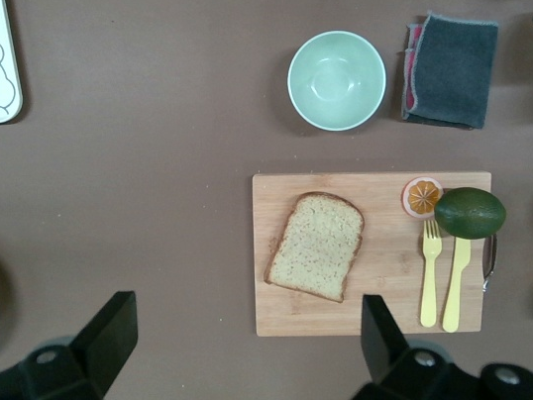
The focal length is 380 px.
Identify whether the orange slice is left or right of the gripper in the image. Right.
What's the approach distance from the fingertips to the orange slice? 14.1 inches.
